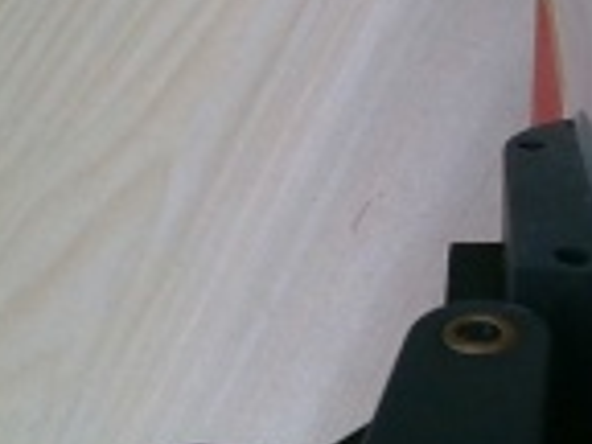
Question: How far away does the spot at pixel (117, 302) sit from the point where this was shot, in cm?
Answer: 24.3

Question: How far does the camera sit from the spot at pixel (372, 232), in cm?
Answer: 22.3

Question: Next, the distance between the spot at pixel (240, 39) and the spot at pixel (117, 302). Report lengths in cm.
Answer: 7.8

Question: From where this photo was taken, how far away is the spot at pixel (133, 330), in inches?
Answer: 9.4

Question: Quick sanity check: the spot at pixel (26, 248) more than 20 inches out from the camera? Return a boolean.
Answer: False

